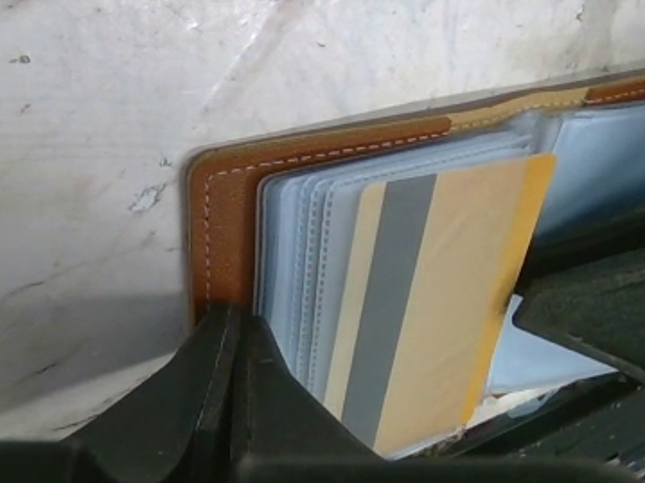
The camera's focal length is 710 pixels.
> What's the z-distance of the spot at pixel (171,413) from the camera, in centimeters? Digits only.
8.8
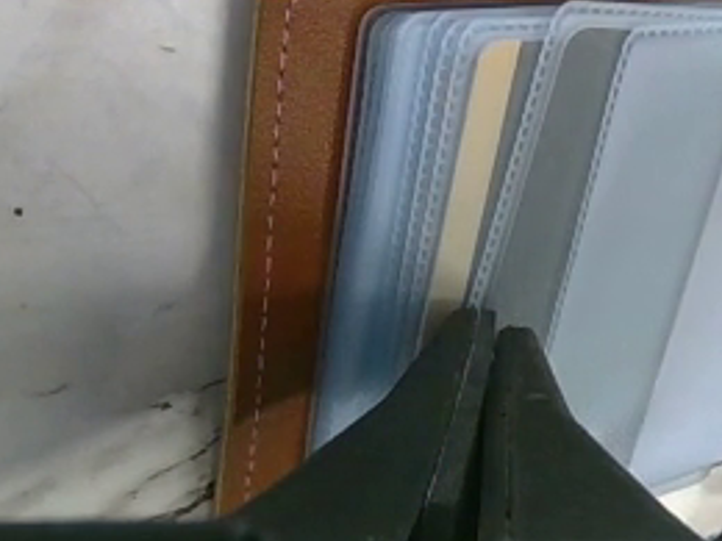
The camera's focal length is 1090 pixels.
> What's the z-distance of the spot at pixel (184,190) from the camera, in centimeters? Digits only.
13.4
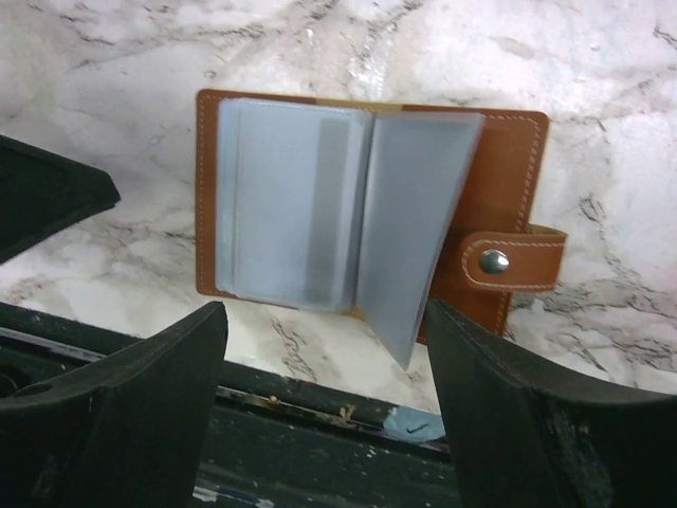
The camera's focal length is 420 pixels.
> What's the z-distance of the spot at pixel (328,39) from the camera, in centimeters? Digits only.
18.5
